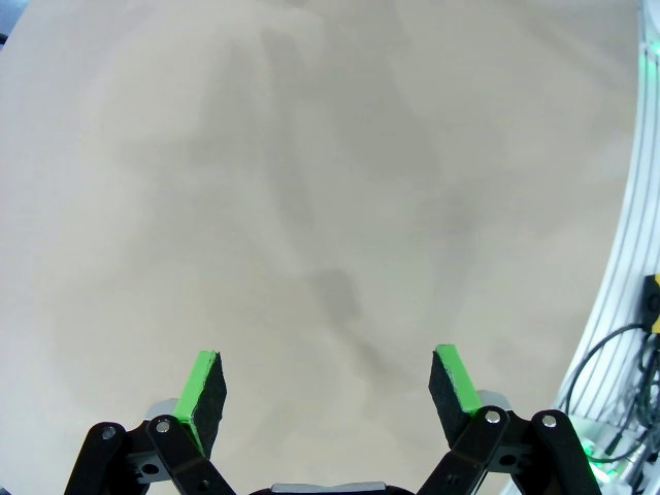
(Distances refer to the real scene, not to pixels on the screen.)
Input: How far is the spot at (x=154, y=185) to the spot at (x=144, y=167)?
Output: roughly 1.5 cm
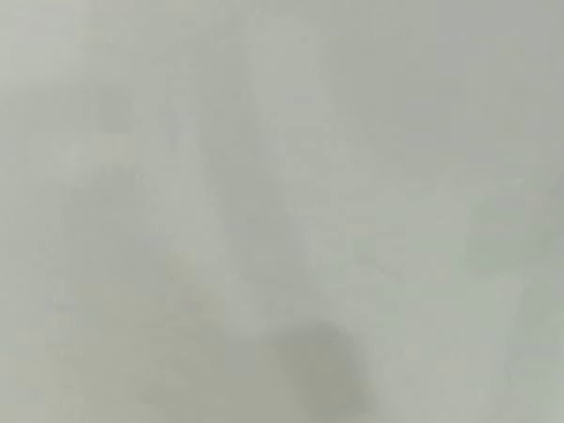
Input: How far is the spot at (x=555, y=262) to the spot at (x=149, y=384)?
Output: roughly 15.5 cm
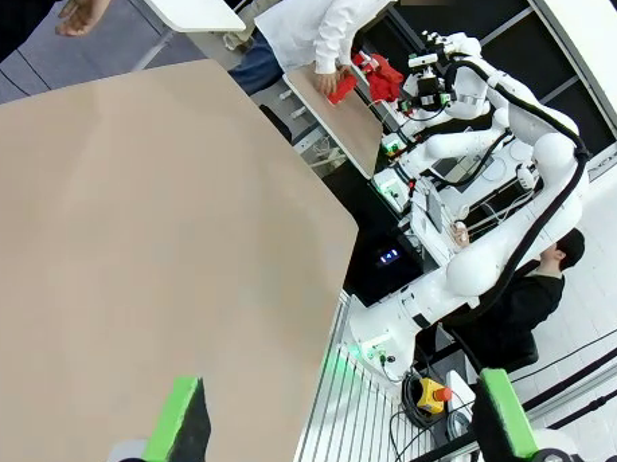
Input: How far is the spot at (x=53, y=431) to the spot at (x=397, y=210)?
Output: roughly 194.9 cm
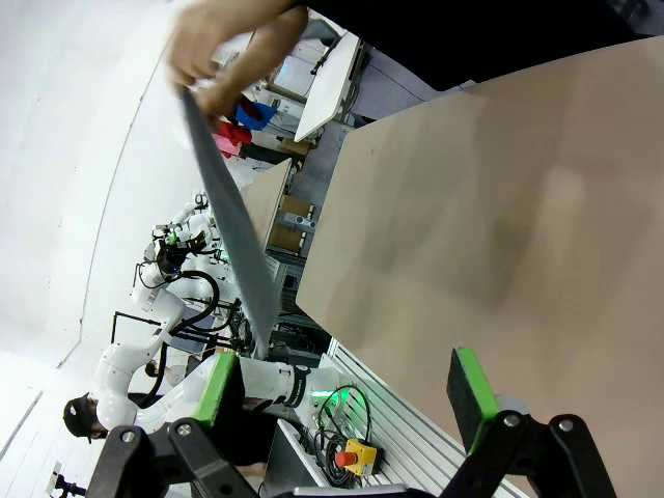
Input: How far is the spot at (x=145, y=73) to the spot at (x=333, y=399)?
Output: roughly 470.3 cm
